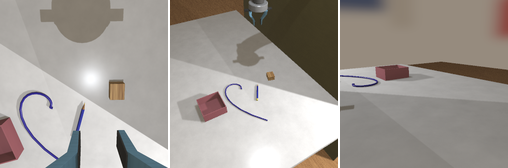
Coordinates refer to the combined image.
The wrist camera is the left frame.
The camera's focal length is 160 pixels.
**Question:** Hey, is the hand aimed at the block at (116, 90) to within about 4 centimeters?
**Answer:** no

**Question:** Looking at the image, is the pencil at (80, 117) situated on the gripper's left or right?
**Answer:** left

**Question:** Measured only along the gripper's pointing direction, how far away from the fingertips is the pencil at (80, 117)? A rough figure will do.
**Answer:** 32 centimeters

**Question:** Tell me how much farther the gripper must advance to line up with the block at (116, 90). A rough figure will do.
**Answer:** 30 centimeters

